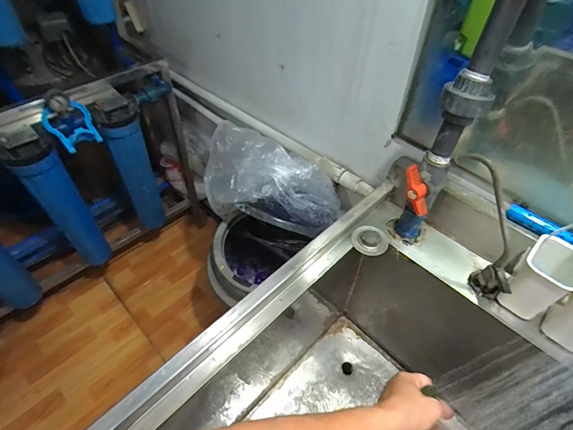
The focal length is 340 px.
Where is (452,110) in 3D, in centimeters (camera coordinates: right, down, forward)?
(24.2, -15.2, 49.6)

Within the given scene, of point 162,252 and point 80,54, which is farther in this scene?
point 162,252

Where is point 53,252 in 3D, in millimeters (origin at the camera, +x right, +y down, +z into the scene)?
(-1099, 175, 1604)

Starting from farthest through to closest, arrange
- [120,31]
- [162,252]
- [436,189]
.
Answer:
[162,252], [120,31], [436,189]

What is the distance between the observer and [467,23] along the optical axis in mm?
573

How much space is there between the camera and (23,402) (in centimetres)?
132.6

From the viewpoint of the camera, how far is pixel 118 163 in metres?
1.196

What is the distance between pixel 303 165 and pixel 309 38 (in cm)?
30.9

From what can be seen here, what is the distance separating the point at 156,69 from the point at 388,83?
2.773 ft

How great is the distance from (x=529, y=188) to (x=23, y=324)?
76.67 inches

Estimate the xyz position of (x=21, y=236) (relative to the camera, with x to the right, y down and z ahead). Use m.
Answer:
(-1.339, 0.109, 1.722)

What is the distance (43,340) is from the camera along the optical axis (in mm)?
1497

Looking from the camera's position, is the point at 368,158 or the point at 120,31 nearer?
the point at 368,158

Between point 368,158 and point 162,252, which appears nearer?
point 368,158

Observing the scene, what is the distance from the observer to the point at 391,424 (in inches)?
15.06

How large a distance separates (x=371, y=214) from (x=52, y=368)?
57.76 inches

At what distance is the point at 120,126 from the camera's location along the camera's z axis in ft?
3.510

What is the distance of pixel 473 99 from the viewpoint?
48.2 cm

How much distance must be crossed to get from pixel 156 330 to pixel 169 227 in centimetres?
59.9

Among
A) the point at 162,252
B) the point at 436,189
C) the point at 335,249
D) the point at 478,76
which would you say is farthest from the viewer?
the point at 162,252

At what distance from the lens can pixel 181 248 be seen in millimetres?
1827

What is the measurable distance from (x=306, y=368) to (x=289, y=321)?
0.540 feet

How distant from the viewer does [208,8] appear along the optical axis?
3.526ft
